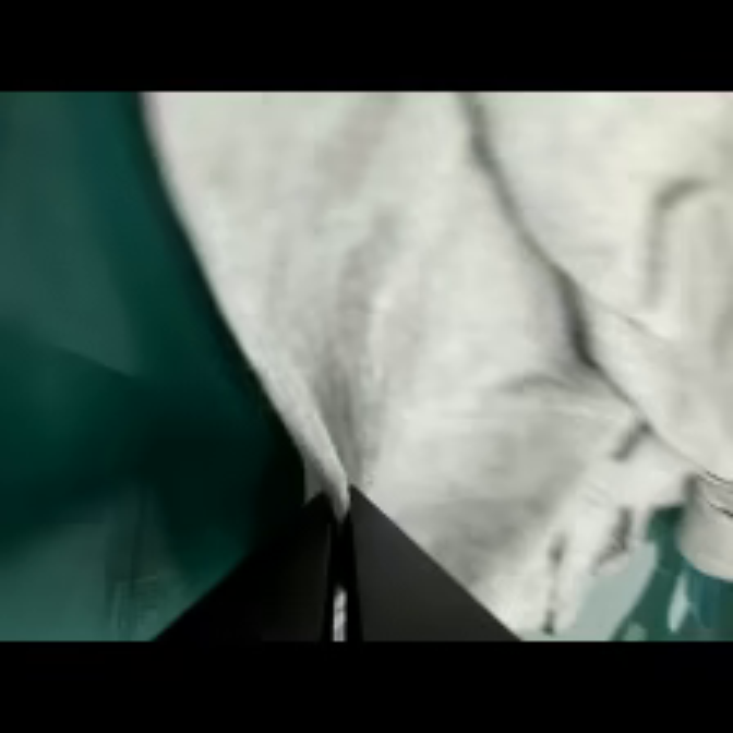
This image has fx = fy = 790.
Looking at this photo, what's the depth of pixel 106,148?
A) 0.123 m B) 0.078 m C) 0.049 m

A

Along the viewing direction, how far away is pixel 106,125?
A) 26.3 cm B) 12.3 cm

B

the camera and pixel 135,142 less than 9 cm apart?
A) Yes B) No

B

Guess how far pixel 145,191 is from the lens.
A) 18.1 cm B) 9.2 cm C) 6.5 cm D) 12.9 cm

D

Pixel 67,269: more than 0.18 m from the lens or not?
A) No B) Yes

A

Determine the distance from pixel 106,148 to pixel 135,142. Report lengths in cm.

0.5 cm

